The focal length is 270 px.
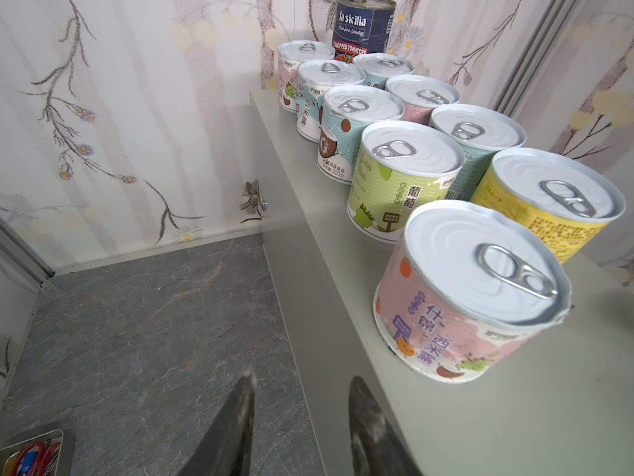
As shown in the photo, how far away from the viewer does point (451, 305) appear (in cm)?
11.6

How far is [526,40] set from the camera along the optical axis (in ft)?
2.186

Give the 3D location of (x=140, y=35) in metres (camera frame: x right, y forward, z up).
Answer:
(-0.274, 0.391, 0.293)

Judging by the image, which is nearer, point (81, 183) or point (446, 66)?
point (81, 183)

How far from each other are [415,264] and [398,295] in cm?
2.4

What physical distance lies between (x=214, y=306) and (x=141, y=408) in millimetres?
192

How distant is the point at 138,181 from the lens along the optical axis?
1.745 feet

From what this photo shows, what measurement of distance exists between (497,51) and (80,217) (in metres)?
1.014

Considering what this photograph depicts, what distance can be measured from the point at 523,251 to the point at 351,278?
97mm

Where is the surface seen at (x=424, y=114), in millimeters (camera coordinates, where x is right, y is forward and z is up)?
(101, 257, 109)

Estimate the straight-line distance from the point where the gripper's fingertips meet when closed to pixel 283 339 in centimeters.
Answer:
44.4

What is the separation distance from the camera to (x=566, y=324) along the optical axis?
187 millimetres

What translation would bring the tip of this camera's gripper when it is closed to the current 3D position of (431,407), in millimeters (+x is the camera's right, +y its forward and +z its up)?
(66, 50, -34)

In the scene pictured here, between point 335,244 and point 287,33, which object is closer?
point 335,244

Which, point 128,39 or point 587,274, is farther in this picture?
point 128,39

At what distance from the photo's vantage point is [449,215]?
151 millimetres

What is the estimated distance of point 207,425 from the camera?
1.354ft

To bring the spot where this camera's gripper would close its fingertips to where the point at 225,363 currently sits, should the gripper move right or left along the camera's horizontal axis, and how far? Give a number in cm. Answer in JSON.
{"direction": "left", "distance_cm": 16.0}

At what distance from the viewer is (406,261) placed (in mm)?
132

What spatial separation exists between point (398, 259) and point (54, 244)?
0.735m

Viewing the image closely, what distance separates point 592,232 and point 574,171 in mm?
50

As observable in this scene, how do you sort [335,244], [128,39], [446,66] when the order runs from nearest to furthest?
[335,244] → [128,39] → [446,66]

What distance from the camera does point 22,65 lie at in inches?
14.07

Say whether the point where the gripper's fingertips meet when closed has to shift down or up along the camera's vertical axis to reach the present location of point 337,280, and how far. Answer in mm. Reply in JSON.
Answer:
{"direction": "up", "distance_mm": 22}

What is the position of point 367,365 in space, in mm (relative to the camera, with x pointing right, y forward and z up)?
(30, 162, -71)

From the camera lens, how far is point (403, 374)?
15.4cm

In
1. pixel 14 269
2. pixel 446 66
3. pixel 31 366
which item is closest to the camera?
pixel 31 366
